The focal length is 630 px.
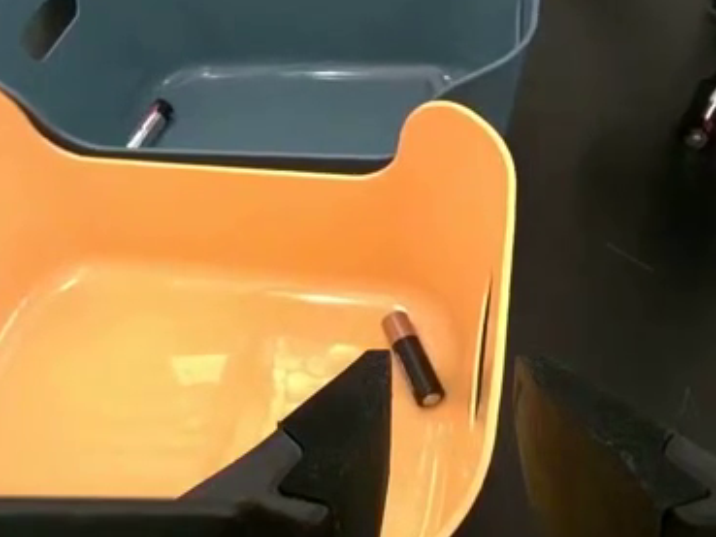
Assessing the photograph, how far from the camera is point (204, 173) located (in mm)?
305

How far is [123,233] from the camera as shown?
35.1 centimetres

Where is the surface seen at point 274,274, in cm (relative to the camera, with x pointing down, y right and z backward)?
(0.3, -4.4, -34.3)

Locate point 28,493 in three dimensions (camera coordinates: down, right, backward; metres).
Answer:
(0.100, -0.146, -0.285)

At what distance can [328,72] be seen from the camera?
50.4 centimetres

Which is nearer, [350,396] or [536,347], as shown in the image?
[350,396]

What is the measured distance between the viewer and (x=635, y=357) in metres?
0.311

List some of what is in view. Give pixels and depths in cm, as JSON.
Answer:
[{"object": "reddish-brown battery", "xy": [410, 357], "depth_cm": 29.6}]

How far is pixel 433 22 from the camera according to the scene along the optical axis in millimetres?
464

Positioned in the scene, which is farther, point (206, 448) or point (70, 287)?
point (70, 287)

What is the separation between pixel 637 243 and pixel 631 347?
3.03 inches

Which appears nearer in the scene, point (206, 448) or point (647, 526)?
point (647, 526)

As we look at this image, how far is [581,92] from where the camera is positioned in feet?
1.524

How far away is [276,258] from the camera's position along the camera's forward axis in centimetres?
33.4

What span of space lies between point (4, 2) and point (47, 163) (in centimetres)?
10.6

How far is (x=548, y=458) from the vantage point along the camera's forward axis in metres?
0.085

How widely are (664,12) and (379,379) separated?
57.2 centimetres

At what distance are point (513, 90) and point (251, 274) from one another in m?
0.167
